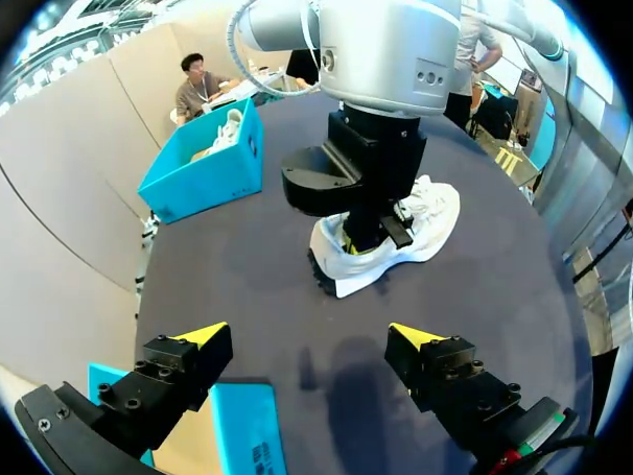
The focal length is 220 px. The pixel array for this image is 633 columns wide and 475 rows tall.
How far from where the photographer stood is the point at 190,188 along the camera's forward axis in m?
0.447

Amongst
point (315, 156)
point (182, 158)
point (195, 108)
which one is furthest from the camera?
point (195, 108)

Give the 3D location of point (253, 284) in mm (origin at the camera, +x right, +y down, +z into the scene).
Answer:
(-109, 81, 367)

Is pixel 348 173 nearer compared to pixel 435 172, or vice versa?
pixel 348 173

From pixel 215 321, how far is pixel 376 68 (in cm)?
40.1

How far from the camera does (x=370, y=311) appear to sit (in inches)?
12.05

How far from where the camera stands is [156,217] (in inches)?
70.58

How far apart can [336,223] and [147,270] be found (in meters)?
0.489

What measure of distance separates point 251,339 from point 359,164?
297 mm

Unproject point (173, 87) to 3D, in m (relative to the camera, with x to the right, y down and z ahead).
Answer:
(-1.510, -1.638, 1.586)

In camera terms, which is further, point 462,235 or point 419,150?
point 462,235

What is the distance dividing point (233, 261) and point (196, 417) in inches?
11.96

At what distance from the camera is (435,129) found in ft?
1.808

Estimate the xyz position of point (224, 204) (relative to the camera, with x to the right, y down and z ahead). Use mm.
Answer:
(-228, -84, 509)

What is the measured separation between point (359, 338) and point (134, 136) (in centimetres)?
249.0

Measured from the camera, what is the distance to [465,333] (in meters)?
0.252

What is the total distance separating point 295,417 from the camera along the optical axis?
0.231 m

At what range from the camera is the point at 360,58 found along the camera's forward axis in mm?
93

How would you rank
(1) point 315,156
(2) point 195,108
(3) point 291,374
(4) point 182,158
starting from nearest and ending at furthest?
(1) point 315,156, (3) point 291,374, (4) point 182,158, (2) point 195,108

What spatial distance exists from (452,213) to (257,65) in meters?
2.355

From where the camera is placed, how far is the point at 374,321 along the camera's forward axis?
0.973 feet

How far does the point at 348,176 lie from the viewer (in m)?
0.163

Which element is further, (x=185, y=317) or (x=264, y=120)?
(x=264, y=120)
